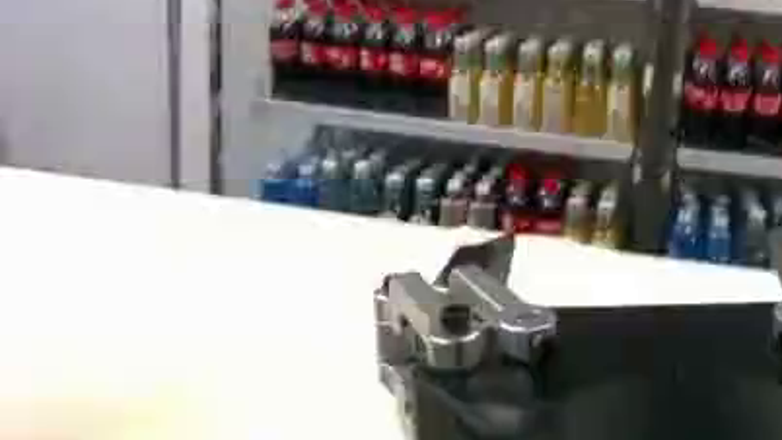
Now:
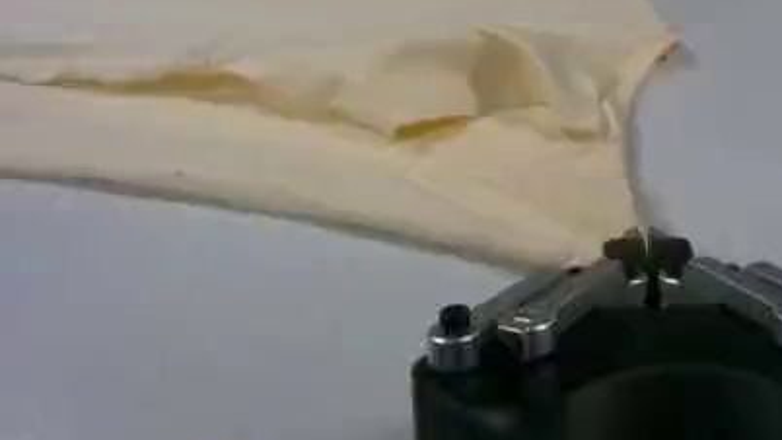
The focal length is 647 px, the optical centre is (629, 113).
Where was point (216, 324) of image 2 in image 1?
out of view
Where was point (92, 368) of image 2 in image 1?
out of view
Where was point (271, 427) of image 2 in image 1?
out of view
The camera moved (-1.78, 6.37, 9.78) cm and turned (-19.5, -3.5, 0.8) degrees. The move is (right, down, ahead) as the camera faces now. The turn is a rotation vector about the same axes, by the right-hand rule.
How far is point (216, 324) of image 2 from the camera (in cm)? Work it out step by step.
Same point in image 1: out of view, so can't triangulate
Estimated depth ~ 21.9 cm
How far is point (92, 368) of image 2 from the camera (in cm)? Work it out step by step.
Same point in image 1: out of view, so can't triangulate
Estimated depth ~ 20.1 cm
